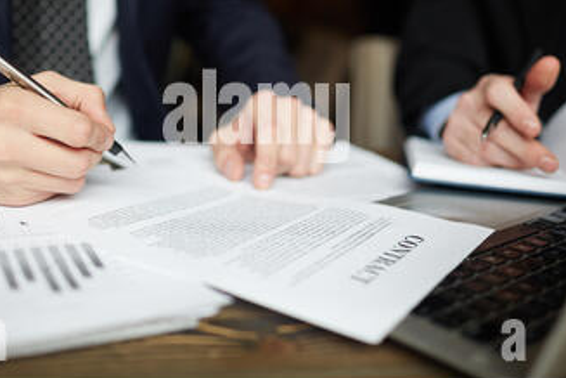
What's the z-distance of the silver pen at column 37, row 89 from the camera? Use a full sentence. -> The silver pen at column 37, row 89 has a depth from the camera of 45.6 centimetres.
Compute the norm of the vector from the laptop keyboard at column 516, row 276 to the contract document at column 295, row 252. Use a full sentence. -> The estimated distance from the contract document at column 295, row 252 to the laptop keyboard at column 516, row 276 is 13.6 centimetres.
